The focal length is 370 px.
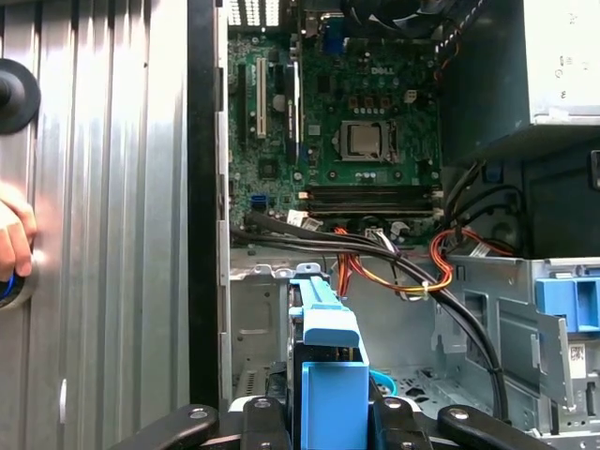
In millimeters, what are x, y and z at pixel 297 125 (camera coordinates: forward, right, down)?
(342, -3, -97)

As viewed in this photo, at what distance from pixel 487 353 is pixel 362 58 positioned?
0.33 metres

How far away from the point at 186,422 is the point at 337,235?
0.26 m

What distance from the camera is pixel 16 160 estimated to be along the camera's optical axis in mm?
406

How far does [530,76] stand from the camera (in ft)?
0.94

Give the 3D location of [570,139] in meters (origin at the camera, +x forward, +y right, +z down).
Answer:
(0.327, 0.241, -0.081)

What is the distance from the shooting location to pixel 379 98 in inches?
16.52

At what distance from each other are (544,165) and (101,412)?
555 millimetres

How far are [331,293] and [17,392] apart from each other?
42.4 cm

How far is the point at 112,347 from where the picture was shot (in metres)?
0.40

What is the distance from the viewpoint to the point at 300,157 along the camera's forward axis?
412 mm

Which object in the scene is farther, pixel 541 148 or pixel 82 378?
pixel 82 378

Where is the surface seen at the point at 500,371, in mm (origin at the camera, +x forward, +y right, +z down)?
(293, 160, 113)

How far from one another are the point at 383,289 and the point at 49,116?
1.402 ft

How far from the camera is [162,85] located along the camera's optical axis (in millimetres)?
424

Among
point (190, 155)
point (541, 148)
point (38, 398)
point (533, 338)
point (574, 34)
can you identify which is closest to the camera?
point (190, 155)

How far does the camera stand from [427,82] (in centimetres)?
42.6

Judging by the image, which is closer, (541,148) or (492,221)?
(541,148)

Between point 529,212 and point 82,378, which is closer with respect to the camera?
point 82,378

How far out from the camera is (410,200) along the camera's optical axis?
1.348 feet

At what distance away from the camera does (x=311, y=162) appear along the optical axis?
411 millimetres

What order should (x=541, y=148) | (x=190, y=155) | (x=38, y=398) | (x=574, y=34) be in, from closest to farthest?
(x=190, y=155) < (x=574, y=34) < (x=541, y=148) < (x=38, y=398)

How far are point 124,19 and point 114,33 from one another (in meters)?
0.02
